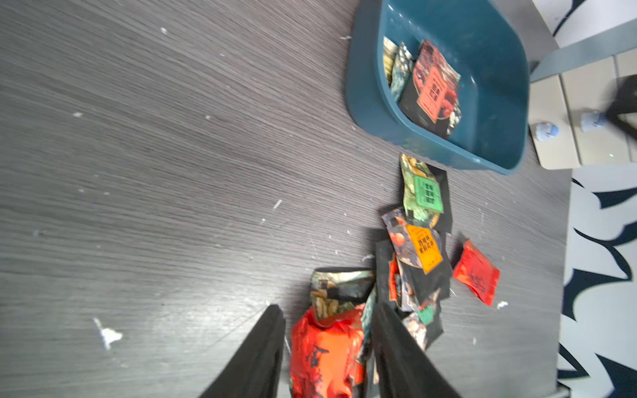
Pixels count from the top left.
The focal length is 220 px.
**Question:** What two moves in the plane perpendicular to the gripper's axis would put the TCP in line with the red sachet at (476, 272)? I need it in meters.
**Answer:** right 0.219, down 0.149

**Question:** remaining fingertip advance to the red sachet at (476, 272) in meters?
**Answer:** 0.171

